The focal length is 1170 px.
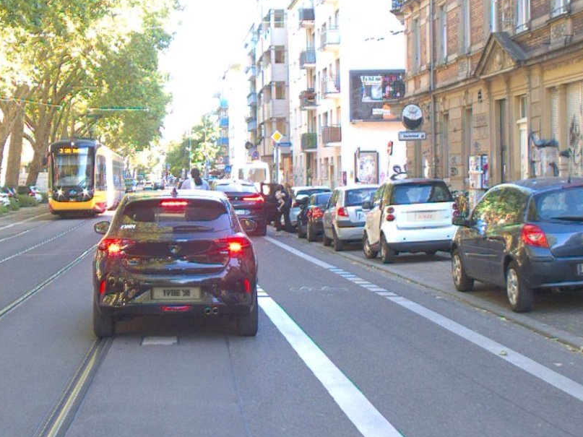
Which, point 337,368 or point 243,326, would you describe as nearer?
point 337,368

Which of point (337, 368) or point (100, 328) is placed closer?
point (337, 368)

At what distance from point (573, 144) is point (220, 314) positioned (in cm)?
2140

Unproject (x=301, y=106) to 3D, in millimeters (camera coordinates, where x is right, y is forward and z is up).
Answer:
(646, 76137, 6981)

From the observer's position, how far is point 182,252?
11.2 m

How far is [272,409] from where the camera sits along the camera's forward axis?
8.08m

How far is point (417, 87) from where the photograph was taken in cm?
4745

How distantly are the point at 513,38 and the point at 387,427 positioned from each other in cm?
2846

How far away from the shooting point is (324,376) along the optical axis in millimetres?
9559

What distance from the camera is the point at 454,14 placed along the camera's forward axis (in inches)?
1646

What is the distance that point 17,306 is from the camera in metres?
14.9

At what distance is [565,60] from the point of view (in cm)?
3105

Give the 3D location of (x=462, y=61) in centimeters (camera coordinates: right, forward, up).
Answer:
(584, 4044, 514)

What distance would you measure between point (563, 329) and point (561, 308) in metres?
1.57

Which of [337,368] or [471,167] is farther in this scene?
[471,167]

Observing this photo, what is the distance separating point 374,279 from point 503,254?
16.3 feet

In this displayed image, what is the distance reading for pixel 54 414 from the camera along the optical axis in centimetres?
784

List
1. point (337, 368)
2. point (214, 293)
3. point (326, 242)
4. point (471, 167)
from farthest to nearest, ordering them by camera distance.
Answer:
point (471, 167) > point (326, 242) > point (214, 293) > point (337, 368)

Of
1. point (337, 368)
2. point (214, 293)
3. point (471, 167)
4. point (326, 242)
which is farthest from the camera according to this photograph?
point (471, 167)

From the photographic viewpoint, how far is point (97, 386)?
8.85 meters

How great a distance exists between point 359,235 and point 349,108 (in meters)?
38.8

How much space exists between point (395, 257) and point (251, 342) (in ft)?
38.3

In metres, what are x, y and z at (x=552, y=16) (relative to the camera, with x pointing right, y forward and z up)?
(6.88, 31.41, 5.11)
